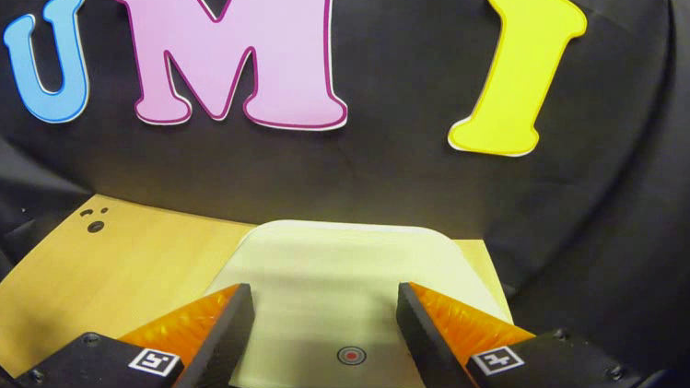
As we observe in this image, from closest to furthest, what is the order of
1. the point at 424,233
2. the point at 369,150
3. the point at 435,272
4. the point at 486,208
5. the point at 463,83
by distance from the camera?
the point at 435,272 < the point at 424,233 < the point at 463,83 < the point at 369,150 < the point at 486,208

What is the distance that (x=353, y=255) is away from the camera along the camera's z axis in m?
0.242

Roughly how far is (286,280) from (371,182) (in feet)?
1.030

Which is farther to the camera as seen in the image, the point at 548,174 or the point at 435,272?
the point at 548,174

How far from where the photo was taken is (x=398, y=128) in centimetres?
41.0

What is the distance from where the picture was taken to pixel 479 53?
0.313 metres

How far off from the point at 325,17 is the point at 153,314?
0.609 metres

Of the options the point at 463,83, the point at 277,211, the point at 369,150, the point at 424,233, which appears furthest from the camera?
the point at 277,211

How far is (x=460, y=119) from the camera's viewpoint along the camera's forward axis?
389mm

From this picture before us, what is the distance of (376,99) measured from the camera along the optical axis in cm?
37.7

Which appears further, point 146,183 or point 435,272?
point 146,183

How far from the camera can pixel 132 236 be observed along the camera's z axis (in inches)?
22.90

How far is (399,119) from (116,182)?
26.15 inches

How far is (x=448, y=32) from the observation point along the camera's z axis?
298mm

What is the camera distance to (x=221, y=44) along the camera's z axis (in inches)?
12.64

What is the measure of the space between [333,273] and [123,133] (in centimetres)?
50.5

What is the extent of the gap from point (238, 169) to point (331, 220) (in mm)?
214

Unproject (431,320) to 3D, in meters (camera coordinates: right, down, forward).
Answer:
(0.038, 0.063, 0.115)

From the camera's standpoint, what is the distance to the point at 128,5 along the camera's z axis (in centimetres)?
25.5

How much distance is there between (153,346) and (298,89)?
1.217 feet

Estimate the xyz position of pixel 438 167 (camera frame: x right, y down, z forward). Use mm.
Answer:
(152, -46, 459)

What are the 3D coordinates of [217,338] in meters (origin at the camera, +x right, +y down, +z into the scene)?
(-0.046, 0.064, 0.093)
